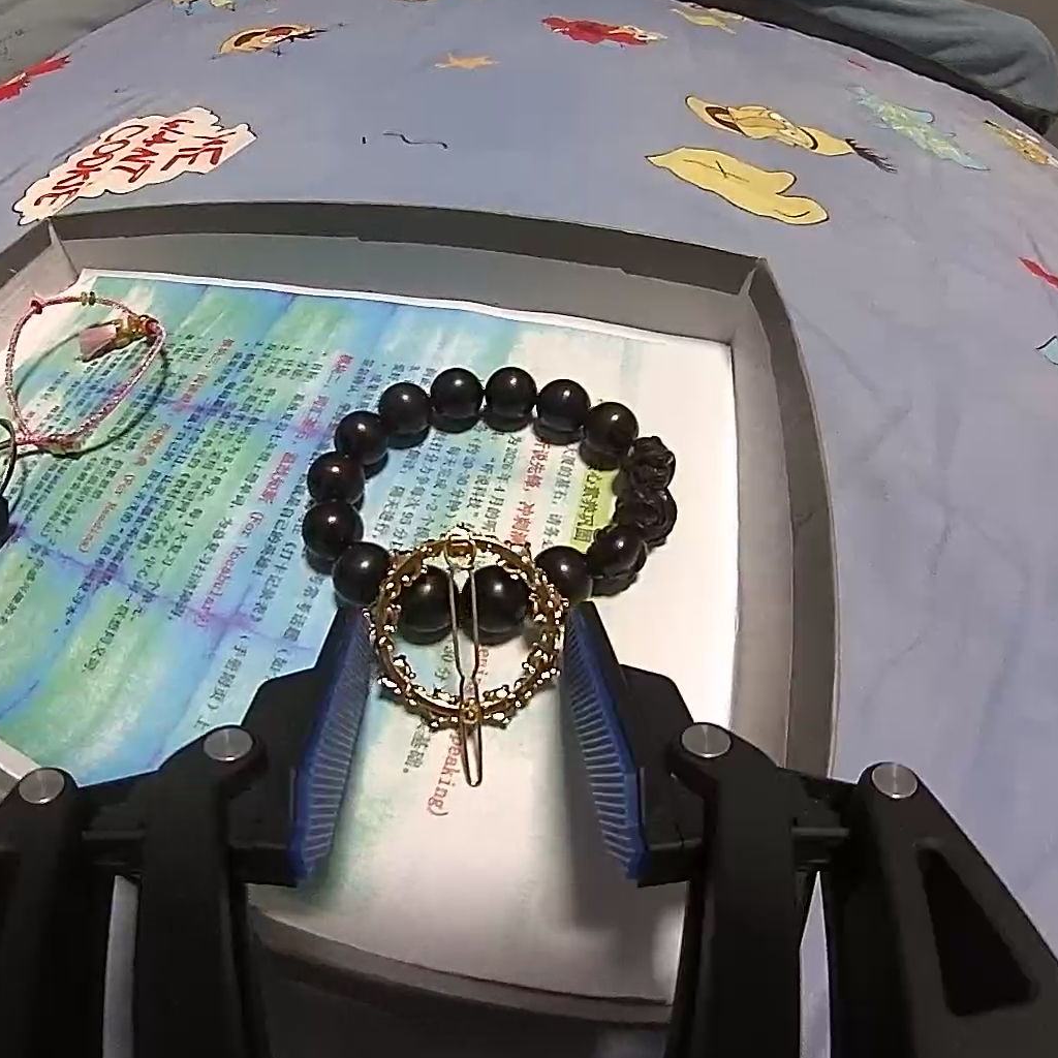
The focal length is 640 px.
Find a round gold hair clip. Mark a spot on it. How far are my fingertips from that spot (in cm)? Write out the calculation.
Where the fingertips would meet: at (467, 646), depth ≈ 12.9 cm
Round gold hair clip: at (461, 550), depth ≈ 13.3 cm
Ahead = object depth - fingertip depth = 13.3 - 12.9 = 0.4 cm
Right of the fingertips ≈ -0.1 cm
Down from the fingertips ≈ -2.0 cm
Straight-line distance = √(ahead² + right² + down²) = √(0.4² + (-0.1)² + (-2.0)²) = 2.0 cm
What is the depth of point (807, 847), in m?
0.061
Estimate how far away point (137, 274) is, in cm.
23.5
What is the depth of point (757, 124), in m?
0.365
